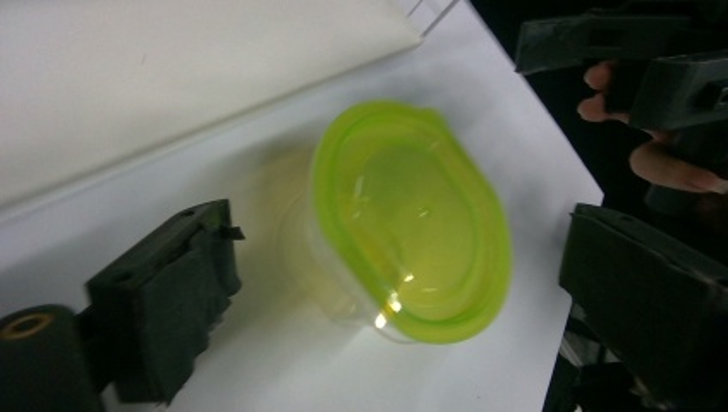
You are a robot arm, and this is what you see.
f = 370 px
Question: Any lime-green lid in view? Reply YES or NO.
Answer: YES

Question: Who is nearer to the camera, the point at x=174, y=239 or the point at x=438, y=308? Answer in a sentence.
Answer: From the camera's viewpoint, the closer of the point at x=174, y=239 and the point at x=438, y=308 is the point at x=174, y=239.

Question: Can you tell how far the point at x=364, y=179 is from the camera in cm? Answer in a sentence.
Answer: As far as I can tell, the point at x=364, y=179 is 15 centimetres from the camera.

